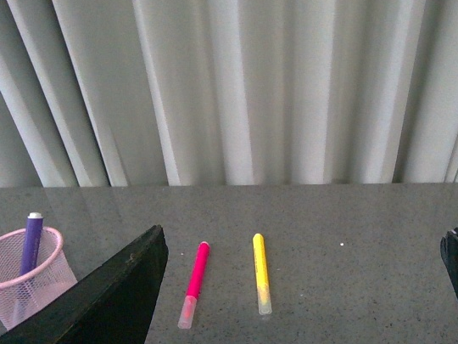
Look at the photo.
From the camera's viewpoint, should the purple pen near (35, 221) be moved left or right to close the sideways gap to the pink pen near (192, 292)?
right
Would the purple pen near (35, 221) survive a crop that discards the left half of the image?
no
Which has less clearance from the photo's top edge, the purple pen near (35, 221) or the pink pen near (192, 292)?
the purple pen
